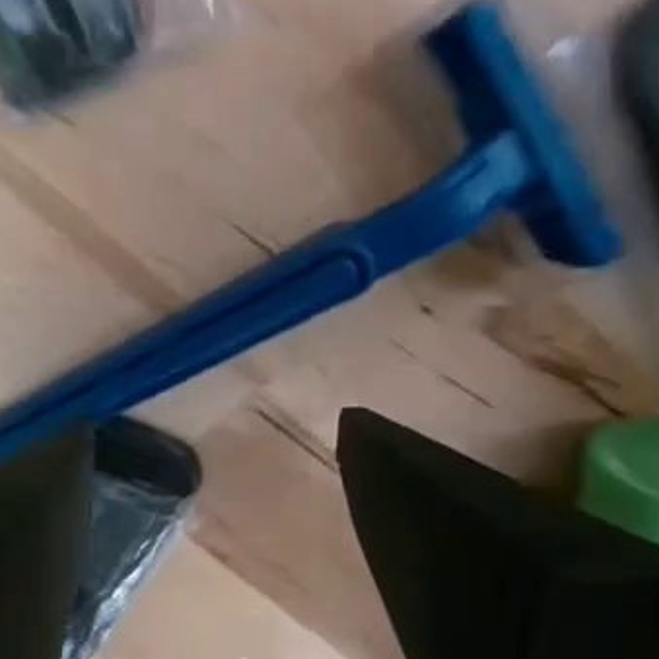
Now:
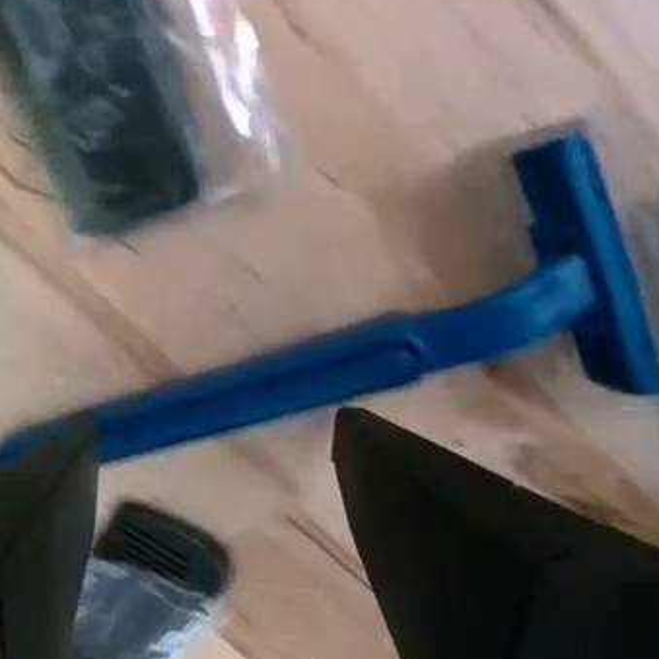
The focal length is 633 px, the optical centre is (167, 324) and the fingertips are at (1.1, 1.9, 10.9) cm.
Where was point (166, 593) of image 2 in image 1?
[134, 500]
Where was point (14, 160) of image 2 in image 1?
out of view
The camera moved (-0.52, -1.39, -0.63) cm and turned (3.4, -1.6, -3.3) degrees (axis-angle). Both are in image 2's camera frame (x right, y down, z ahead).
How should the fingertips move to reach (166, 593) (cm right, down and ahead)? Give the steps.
Match in image 1: (134, 500)
Lens distortion: small
Corrected for the turn = (134, 500) rotated by (-3.4, 1.6, 3.3) degrees = (140, 539)
Disparity in y = 539 - 593 = -54 px
Pixels from centre = 539 - 324 = 215 px
Depth = (focal length * move down - pixels from centre * move ahead) / disparity = (633 * (-1.39) - 215 * (-0.63)) / (-54) = (-879.87 - (-135.45)) / (-54) = -744.42 / (-54) = 13.8 cm
Right of the camera = (x - centre x) * depth / focal length = (166 - 167) * 13.8 / 633 = 0.0 cm
Down from the camera = (y - centre y) * depth / focal length = (593 - 324) * 13.8 / 633 = 5.9 cm
Offset = (right, down, depth) - fingertips = (0.0, 5.9, 13.8) - (1.1, 1.9, 10.9) = (-1.1, 4.0, 2.9) cm
Would the fingertips close on that exact spot? no
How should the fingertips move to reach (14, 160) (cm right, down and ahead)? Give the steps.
Match in image 1: out of view, so can't triangulate
Depth by eye: about 10.9 cm
Right of the camera = (x - centre x) * depth / focal length = (14 - 167) * 10.9 / 633 = -2.6 cm
Down from the camera = (y - centre y) * depth / focal length = (160 - 324) * 10.9 / 633 = -2.8 cm
Offset = (right, down, depth) - fingertips = (-2.6, -2.8, 10.9) - (1.1, 1.9, 10.9) = (-3.7, -4.7, 0.0) cm
Would the fingertips close on that exact spot? no
